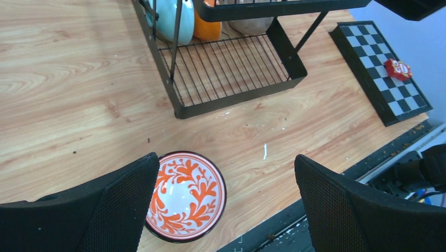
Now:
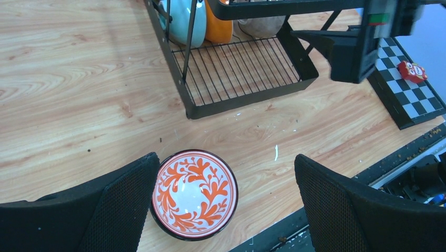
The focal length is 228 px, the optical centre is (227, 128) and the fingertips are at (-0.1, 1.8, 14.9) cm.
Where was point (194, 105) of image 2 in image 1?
[182, 106]
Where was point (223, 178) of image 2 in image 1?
[211, 179]
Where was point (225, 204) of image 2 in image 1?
[214, 205]
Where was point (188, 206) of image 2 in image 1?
[177, 207]
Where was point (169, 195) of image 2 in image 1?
[158, 197]
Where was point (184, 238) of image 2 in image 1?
[173, 240]
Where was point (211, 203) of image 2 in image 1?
[199, 204]
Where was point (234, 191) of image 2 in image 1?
[223, 192]
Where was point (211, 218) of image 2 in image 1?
[199, 219]
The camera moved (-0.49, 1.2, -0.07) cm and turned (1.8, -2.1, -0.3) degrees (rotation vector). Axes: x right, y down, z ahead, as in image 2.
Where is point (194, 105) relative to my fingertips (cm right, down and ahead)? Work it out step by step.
Match in image 1: (182, 106)
Lens distortion: small
With the camera's turn undone = (182, 106) rotated by (-1.8, 2.1, 0.3) degrees = (191, 113)
Parallax in y = 113 - 105 = 8 px, too small to triangulate
Estimated depth ~ 36.7 cm
Right of the camera = (x - centre x) * depth / focal length = (194 - 227) * 36.7 / 228 = -5.3 cm
Down from the camera = (y - centre y) * depth / focal length = (105 - 128) * 36.7 / 228 = -3.7 cm
From the fingertips = (right, down, depth) - fingertips = (-5.3, -3.7, 36.7) - (-0.1, 1.8, 14.9) = (-5.2, -5.5, 21.8) cm
Is that point where the fingertips would close? no
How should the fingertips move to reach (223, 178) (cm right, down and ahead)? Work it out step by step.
Match in image 1: (211, 179)
Lens distortion: small
With the camera's turn undone = (211, 179) rotated by (-1.8, 2.1, 0.3) degrees = (219, 186)
Parallax in y = 186 - 178 = 8 px, too small to triangulate
Estimated depth ~ 34.1 cm
Right of the camera = (x - centre x) * depth / focal length = (223 - 227) * 34.1 / 228 = -0.6 cm
Down from the camera = (y - centre y) * depth / focal length = (178 - 128) * 34.1 / 228 = 7.5 cm
From the fingertips = (right, down, depth) - fingertips = (-0.6, 7.5, 34.1) - (-0.1, 1.8, 14.9) = (-0.5, 5.7, 19.2) cm
Is that point where the fingertips would close? no
